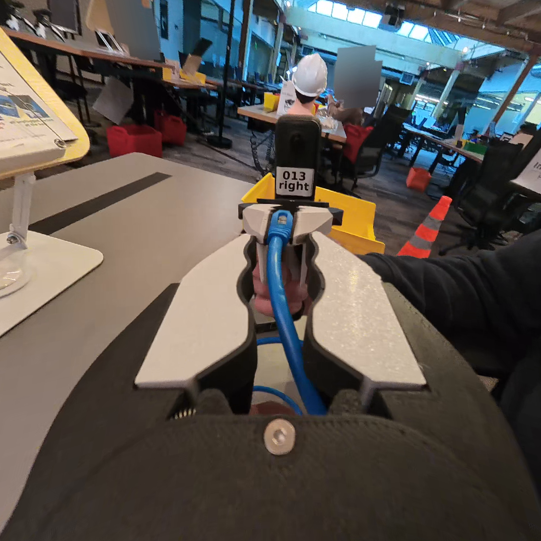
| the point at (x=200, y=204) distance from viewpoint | 26.1 inches |
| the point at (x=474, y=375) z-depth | 2.5 inches |
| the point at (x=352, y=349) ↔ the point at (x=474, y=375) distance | 1.1 inches |
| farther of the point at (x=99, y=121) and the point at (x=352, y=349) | The point at (x=99, y=121) |
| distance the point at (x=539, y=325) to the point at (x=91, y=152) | 131.3 inches |
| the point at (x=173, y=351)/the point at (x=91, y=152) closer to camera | The point at (x=173, y=351) |
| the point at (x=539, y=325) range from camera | 12.5 inches |
